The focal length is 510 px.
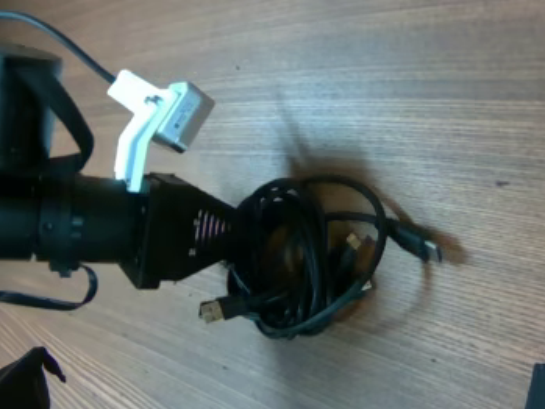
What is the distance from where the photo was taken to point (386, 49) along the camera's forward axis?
35.5 cm

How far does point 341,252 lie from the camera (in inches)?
13.82

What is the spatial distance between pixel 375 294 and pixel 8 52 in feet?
0.823

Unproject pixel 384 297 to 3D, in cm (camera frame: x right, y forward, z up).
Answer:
(7.3, 32.5, -6.0)

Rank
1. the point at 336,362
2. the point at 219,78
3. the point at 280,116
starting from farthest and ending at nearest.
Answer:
the point at 219,78, the point at 280,116, the point at 336,362

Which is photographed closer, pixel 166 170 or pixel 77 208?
pixel 77 208

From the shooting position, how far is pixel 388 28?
14.06 inches

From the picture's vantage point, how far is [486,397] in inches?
10.84

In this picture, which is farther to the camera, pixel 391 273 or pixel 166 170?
pixel 166 170

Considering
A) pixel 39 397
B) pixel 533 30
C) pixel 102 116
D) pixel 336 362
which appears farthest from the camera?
pixel 102 116

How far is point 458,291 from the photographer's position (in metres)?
0.295

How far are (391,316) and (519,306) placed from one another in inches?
3.06

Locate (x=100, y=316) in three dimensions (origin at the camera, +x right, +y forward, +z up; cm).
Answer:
(-17.3, 51.9, -11.3)

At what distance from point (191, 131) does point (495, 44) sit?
0.199 metres

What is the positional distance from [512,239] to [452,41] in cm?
13.5

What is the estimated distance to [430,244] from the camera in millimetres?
307

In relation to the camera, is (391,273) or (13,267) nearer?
(391,273)

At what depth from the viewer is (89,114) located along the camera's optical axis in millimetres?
603

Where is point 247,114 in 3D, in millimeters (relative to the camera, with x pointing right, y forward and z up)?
(-21, 433, 76)

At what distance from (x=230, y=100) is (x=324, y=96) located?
0.102m

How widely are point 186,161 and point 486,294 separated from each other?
0.292 meters

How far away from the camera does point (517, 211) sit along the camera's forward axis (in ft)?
0.922

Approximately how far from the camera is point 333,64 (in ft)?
1.257
